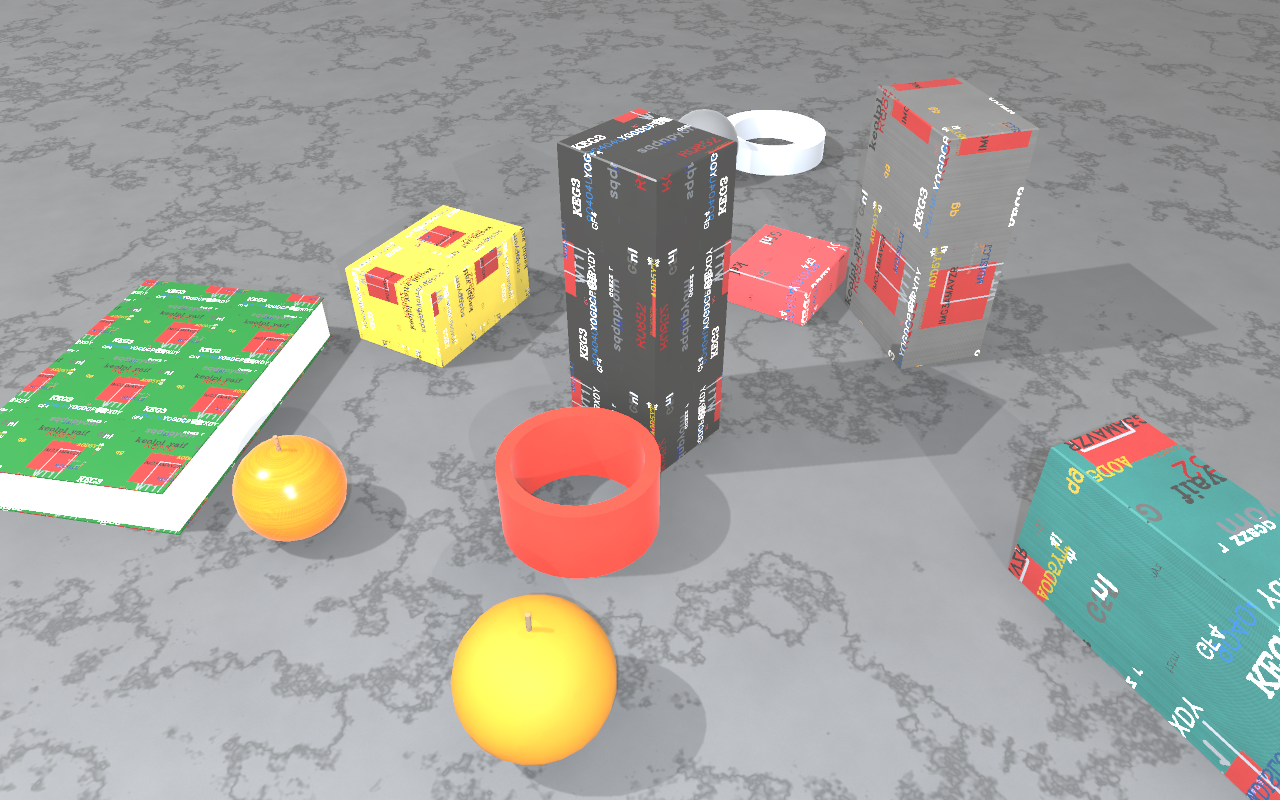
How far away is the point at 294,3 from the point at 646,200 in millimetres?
1153

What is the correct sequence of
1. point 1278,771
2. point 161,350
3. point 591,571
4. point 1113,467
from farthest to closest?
point 161,350 → point 591,571 → point 1113,467 → point 1278,771

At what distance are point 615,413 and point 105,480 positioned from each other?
295 mm

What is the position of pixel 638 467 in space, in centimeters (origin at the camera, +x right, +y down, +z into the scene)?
(-0.1, 4.0, 56.3)

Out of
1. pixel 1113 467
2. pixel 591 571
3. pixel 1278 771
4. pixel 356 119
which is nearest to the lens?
pixel 1278 771

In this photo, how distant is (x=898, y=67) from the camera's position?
3.856 ft

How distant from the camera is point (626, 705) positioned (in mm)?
466

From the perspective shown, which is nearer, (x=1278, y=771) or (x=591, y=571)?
(x=1278, y=771)

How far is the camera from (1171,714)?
45.4cm

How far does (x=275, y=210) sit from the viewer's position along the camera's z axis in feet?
2.883

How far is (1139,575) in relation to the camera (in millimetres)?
448

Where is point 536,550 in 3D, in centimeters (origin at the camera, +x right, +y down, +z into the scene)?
(-5.7, 8.3, 52.4)

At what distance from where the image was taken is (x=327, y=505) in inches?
20.94

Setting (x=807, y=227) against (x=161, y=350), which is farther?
(x=807, y=227)

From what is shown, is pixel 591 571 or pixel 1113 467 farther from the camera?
pixel 591 571

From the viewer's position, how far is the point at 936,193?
0.597 m

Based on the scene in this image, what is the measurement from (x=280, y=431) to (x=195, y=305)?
0.136m

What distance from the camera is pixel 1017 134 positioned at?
586 millimetres

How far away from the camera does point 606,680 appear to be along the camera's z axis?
420 mm

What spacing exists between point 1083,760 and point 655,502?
0.804ft

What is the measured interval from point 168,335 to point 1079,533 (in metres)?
0.588

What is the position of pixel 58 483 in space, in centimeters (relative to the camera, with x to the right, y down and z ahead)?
(-33.7, 4.8, 55.0)

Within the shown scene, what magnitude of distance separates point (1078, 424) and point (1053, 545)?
17.0cm
